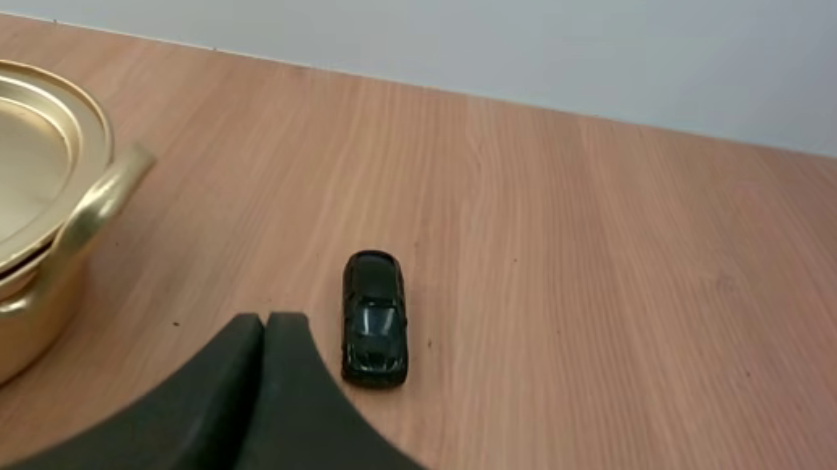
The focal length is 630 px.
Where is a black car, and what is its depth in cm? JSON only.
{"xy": [374, 283], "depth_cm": 28.0}
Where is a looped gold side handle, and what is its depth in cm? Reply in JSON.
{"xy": [115, 188], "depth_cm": 20.3}
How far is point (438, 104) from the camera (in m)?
0.465
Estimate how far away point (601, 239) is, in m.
0.354
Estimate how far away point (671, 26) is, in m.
0.428
